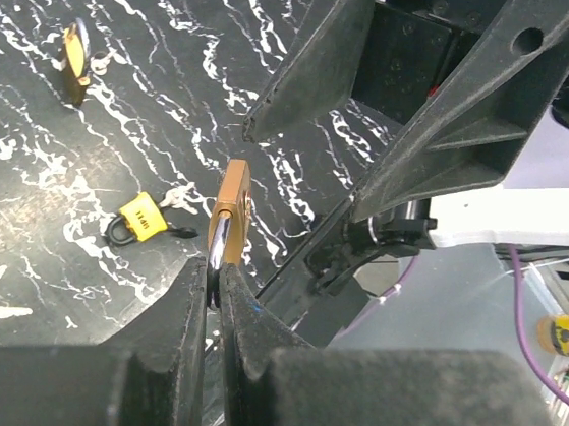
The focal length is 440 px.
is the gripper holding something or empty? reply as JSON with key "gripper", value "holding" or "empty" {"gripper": "holding"}
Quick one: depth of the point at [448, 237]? 53.0cm
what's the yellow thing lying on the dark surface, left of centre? It's a yellow padlock with a black shackle.
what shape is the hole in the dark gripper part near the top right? round
